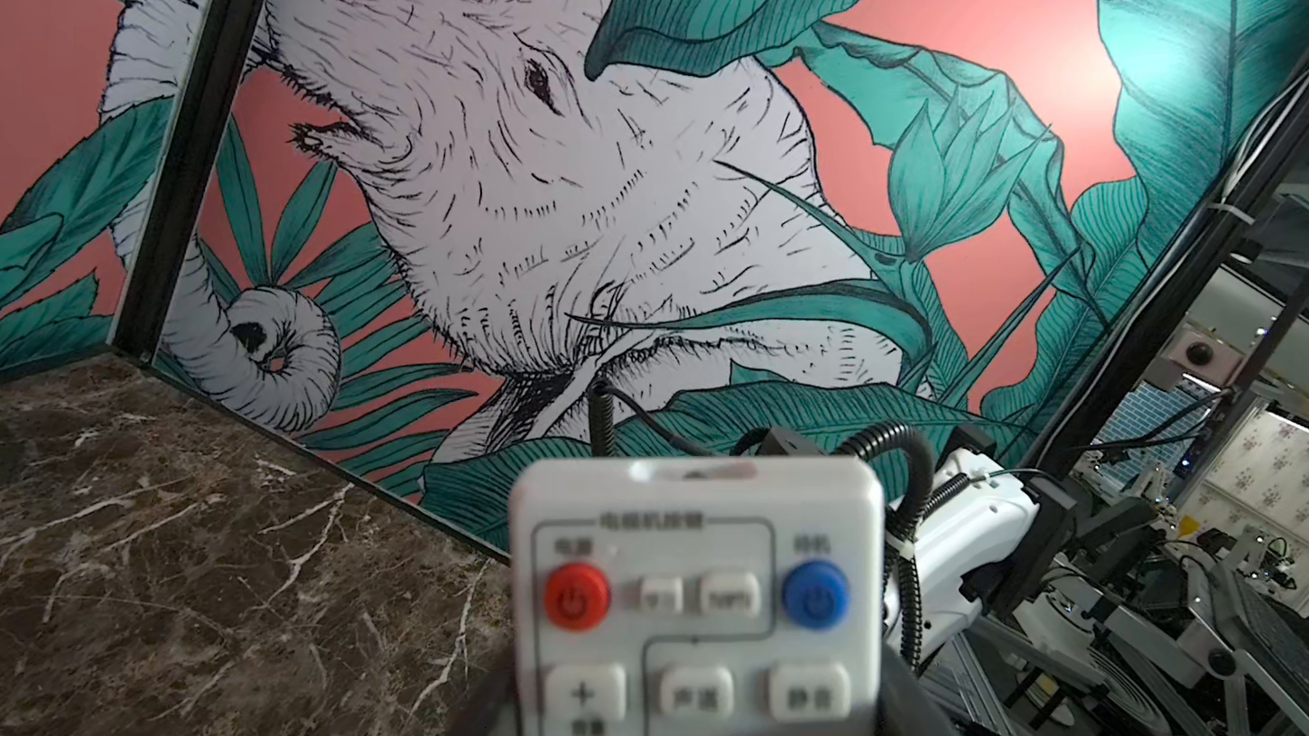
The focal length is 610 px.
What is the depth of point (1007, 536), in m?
0.416
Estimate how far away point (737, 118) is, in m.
0.655
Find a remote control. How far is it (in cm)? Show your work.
Pixel: (699, 571)
Edges: (517, 673), (878, 673)
Size in pixels = 878 - 517 = 361 px
True size ≈ 4.7 cm
Distance = focal length * true size / size in pixels = 610 * 4.7 / 361 = 7.9 cm
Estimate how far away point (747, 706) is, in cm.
7.9
